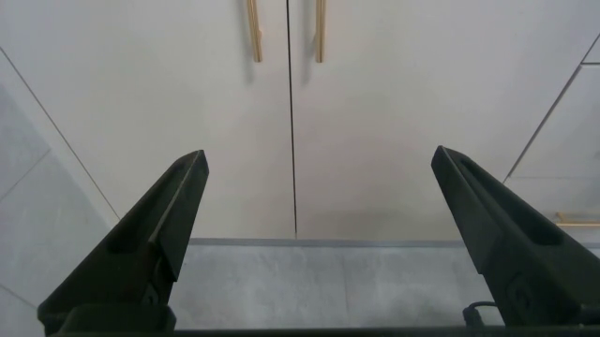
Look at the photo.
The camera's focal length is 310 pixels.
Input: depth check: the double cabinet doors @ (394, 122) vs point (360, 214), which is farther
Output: My answer is point (360, 214).
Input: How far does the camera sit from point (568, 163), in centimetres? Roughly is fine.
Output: Roughly 50 cm from the viewpoint.
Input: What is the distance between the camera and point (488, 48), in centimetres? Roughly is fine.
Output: It's roughly 36 cm from the lens.
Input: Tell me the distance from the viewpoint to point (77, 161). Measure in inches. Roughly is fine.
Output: Depth: 19 in.
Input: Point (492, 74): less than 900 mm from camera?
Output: Yes.
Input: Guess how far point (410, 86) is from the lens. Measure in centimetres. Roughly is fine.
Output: About 40 cm from the camera.
